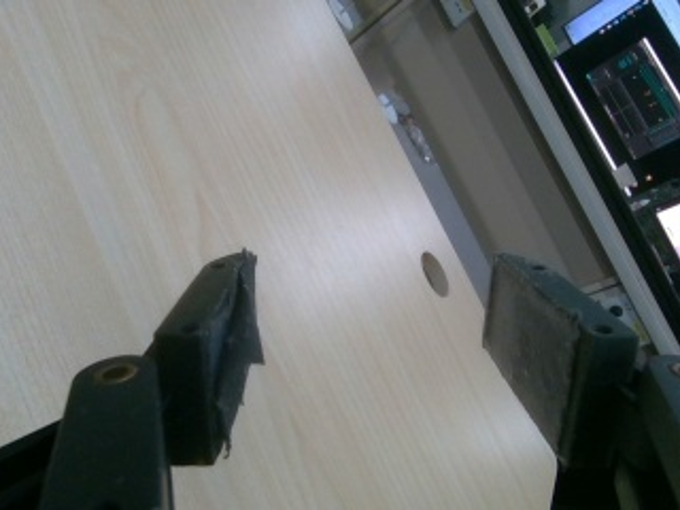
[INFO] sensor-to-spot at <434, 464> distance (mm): 340
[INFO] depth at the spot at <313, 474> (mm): 247
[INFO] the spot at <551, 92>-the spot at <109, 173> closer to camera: spot at <109, 173>
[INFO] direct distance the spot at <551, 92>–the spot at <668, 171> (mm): 738
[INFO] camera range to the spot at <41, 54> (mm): 221
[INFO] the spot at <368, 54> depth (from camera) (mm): 1988
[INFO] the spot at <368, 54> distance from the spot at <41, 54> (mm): 1945
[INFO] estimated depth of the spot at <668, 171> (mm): 1712
